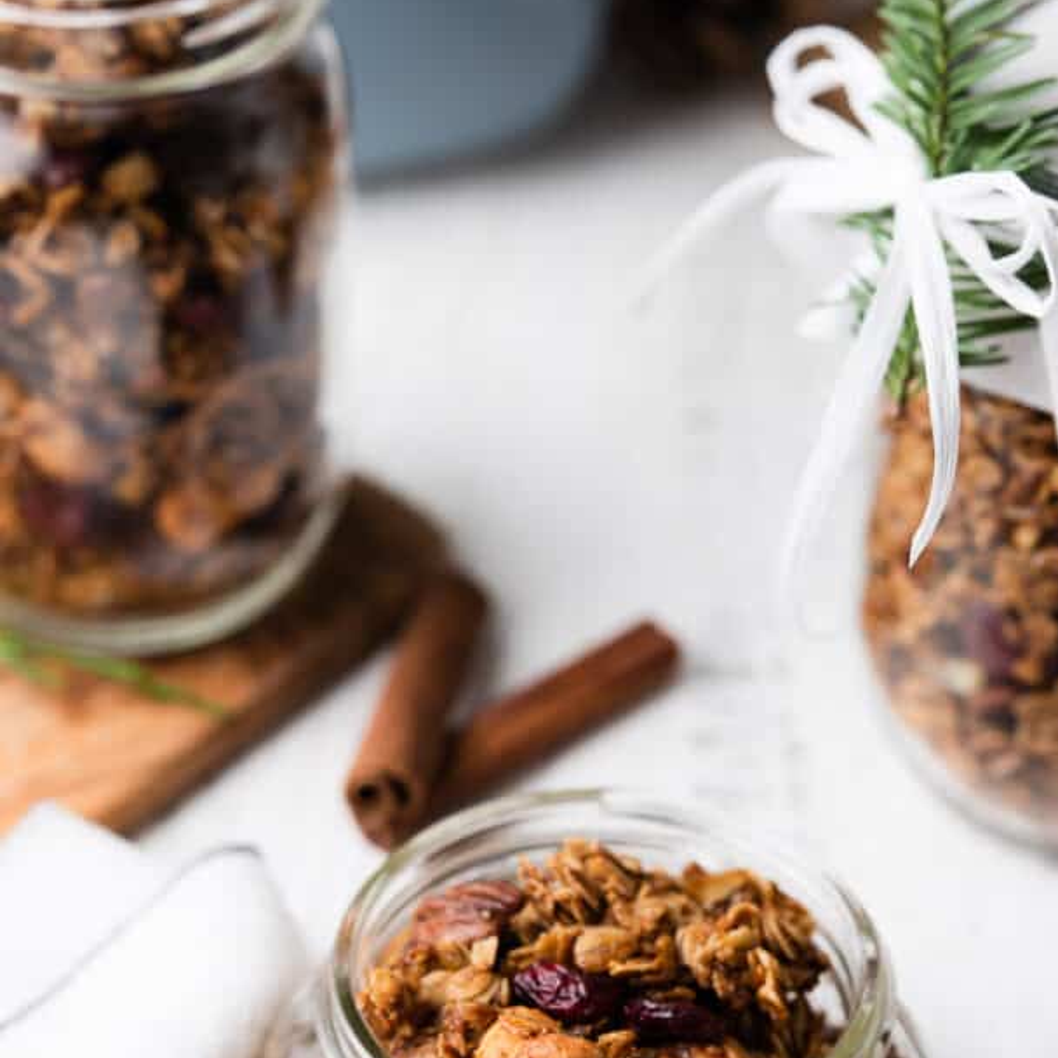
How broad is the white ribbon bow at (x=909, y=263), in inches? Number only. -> 2.6
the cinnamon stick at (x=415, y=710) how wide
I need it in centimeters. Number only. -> 1.3
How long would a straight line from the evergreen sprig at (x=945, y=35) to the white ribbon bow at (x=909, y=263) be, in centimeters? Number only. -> 4.1
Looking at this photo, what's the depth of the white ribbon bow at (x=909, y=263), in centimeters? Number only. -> 58.4
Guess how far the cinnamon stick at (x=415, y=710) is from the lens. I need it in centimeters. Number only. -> 68.0
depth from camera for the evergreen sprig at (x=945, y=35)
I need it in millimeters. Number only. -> 598
